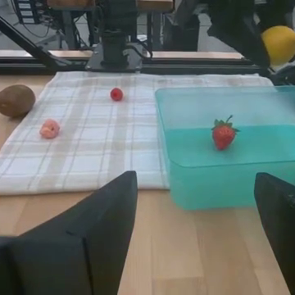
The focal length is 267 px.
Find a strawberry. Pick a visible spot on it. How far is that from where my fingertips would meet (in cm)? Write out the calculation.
Where the fingertips would meet: at (194, 191), depth: about 10.9 cm
Strawberry: at (224, 133), depth: about 37.7 cm
Ahead = object depth - fingertip depth = 37.7 - 10.9 = 26.8 cm
Right of the fingertips: about 6.8 cm
Down from the fingertips: about -3.6 cm
Total distance = sqrt(ahead^2 + right^2 + down^2) = sqrt(26.8^2 + 6.8^2 + (-3.6)^2) = 27.9 cm
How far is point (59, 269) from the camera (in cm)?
4.9
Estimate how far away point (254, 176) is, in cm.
26.9
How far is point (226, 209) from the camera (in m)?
0.30
